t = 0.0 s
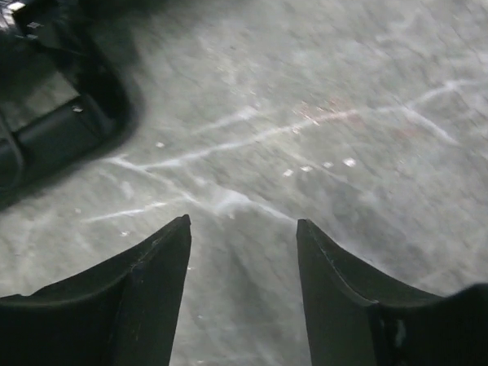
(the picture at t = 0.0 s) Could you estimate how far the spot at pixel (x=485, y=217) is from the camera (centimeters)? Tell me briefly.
Measured from the camera, the spot at pixel (x=485, y=217) is 15.7 cm away.

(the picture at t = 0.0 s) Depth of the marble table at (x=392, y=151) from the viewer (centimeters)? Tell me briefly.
Measured from the camera, the marble table at (x=392, y=151) is 16.4 cm away.

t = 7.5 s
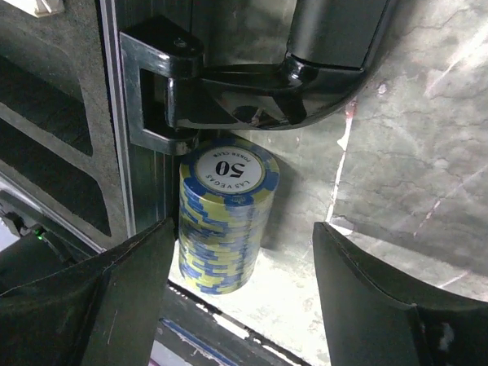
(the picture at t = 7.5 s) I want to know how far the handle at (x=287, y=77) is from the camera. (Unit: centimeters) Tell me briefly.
The depth of the handle at (x=287, y=77) is 10.3 cm.

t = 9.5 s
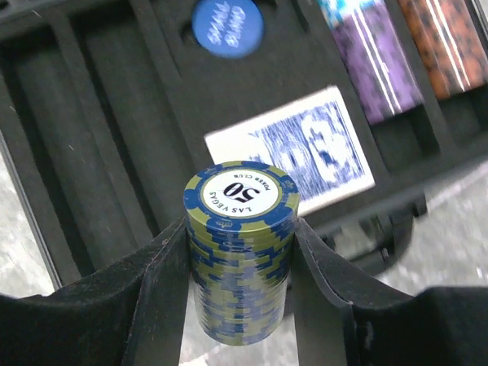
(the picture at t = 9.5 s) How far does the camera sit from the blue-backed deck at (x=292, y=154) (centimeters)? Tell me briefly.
Relative to the camera, the blue-backed deck at (x=292, y=154) sits at a depth of 22.2 cm.

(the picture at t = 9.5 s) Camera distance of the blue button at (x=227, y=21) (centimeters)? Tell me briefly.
From the lens, the blue button at (x=227, y=21) is about 24.6 cm away.

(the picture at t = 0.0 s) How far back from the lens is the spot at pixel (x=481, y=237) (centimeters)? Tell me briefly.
The camera is separated from the spot at pixel (x=481, y=237) by 15.7 cm.

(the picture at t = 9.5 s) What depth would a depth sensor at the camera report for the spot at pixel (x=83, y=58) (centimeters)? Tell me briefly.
Along the camera's viewing axis, the spot at pixel (x=83, y=58) is 22.8 cm out.

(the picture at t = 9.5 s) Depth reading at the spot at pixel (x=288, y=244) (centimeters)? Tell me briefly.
In camera coordinates, the spot at pixel (x=288, y=244) has a depth of 12.1 cm.

